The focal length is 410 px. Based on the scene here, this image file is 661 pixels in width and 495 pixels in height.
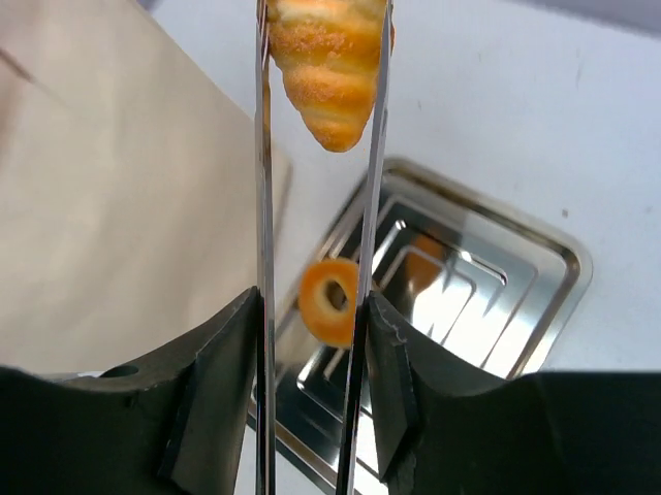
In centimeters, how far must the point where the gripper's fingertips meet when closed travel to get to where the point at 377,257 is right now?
31.7

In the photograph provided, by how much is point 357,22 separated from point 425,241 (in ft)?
0.988

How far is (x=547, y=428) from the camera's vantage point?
0.031 metres

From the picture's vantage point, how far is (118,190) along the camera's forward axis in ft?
0.905

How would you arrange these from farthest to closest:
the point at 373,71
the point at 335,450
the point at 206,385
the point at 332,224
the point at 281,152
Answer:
1. the point at 281,152
2. the point at 332,224
3. the point at 335,450
4. the point at 373,71
5. the point at 206,385

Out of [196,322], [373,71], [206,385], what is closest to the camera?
[206,385]

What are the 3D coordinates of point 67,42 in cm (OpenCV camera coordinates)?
(-16.2, -13.0, 24.6)

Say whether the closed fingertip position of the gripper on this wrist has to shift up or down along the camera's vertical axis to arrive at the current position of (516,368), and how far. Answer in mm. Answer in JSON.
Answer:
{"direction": "down", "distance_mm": 96}

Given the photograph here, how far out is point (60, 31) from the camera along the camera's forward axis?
0.243 m

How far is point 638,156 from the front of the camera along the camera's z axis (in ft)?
1.330

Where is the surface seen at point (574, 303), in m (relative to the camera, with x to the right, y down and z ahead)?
(0.237, 0.049, 0.390)

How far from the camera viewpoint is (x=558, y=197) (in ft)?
1.376

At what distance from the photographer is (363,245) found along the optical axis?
1.513 feet

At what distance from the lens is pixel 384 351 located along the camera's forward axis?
94 mm

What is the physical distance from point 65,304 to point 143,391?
0.243 metres

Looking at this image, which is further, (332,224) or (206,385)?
(332,224)

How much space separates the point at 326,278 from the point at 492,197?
0.200 m

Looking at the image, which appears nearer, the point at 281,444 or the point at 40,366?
the point at 40,366

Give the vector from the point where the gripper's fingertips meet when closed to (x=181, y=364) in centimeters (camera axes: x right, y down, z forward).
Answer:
(-2.3, 0.5, -7.0)

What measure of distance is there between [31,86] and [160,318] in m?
0.179

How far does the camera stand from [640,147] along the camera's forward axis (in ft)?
1.335

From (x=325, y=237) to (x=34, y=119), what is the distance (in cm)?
30.4

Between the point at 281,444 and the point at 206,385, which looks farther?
the point at 281,444

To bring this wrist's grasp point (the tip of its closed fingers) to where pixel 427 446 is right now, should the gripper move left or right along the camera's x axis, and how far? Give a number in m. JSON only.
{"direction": "right", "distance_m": 0.020}

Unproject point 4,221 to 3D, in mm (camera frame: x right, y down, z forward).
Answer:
(-180, -18, 220)

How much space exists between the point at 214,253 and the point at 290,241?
0.418 feet

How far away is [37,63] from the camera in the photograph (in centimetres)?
23.3
